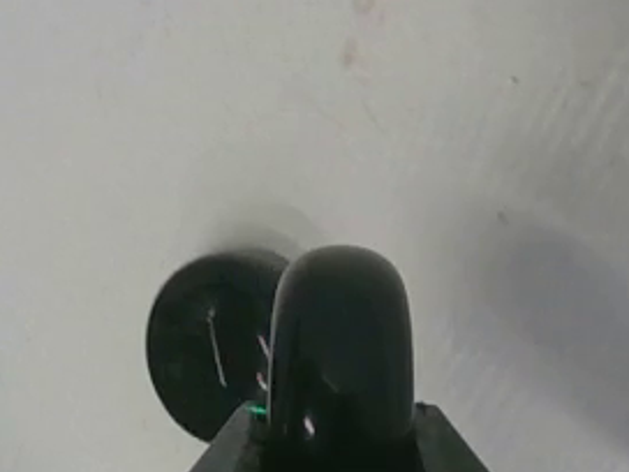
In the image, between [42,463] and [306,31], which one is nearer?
[306,31]

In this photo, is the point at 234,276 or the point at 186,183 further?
the point at 186,183

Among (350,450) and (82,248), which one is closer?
(350,450)

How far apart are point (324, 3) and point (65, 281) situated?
4.72 inches

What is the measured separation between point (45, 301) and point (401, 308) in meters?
0.18

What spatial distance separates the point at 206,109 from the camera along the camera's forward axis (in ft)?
0.80

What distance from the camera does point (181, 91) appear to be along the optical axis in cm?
24.8

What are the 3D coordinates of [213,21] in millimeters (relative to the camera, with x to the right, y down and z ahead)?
(-26, -55, 241)

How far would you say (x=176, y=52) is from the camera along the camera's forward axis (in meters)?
0.25

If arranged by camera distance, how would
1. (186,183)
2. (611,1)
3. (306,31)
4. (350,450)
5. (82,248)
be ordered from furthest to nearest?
(82,248) → (186,183) → (306,31) → (611,1) → (350,450)

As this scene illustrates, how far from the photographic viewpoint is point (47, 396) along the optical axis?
0.941 ft

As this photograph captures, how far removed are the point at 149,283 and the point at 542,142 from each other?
4.77 inches

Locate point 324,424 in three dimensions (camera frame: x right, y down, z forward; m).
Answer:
(0.001, 0.026, 0.121)

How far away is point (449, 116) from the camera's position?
20.3cm

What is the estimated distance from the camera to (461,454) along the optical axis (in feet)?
0.37

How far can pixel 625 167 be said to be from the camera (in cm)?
18.1

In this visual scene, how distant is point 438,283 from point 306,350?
86mm

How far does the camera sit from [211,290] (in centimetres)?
22.0

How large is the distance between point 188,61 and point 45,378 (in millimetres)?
113

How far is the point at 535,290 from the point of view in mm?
193

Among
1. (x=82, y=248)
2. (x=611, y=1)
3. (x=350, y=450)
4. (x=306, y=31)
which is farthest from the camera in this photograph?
(x=82, y=248)

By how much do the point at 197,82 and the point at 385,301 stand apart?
13.1 centimetres

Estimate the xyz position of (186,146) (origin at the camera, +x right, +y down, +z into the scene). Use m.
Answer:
(-0.035, -0.024, 0.249)
